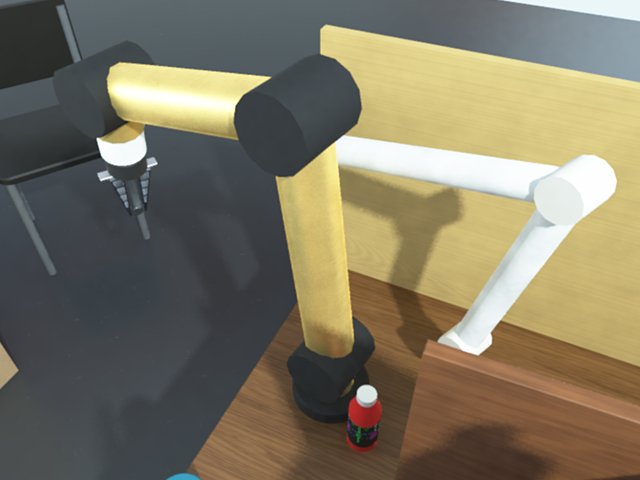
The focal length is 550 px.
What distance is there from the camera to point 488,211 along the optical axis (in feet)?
3.121

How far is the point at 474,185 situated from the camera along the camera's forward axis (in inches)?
26.44

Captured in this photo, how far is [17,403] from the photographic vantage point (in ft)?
5.580

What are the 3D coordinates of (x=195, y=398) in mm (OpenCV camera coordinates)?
(-393, 500, 1717)

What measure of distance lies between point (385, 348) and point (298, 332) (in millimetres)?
172

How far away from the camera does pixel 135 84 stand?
71.7 cm

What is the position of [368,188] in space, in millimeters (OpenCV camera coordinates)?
(92, -96, 1035)

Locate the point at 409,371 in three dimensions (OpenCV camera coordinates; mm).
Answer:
(165, 243, 1011)

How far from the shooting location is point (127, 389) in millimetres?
1739

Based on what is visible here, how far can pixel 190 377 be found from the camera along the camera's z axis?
5.818 ft

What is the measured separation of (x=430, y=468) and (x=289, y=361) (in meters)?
0.413

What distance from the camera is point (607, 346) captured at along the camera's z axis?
1.023m

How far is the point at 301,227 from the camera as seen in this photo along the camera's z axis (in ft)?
2.276

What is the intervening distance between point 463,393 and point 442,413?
0.038 m

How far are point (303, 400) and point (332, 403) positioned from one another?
49 millimetres

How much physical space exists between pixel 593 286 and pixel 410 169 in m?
0.455

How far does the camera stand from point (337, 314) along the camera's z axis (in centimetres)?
79.9
